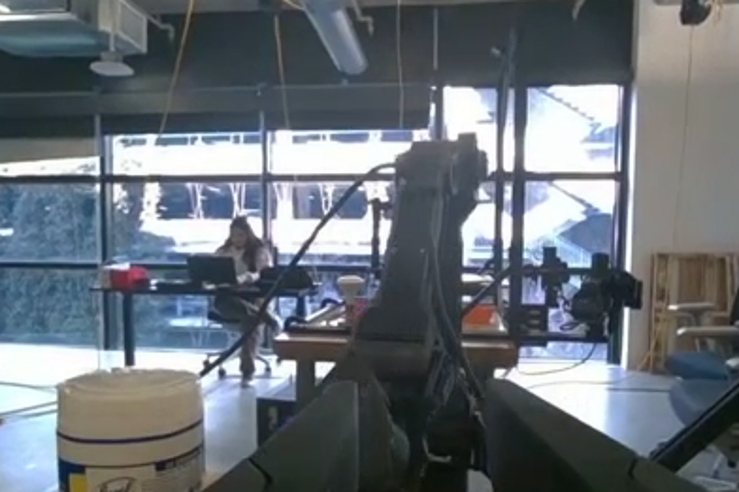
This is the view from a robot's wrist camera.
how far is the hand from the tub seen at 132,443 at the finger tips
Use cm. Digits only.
37.6
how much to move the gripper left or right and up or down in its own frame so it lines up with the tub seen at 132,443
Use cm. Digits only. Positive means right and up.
(-17.9, -19.2)
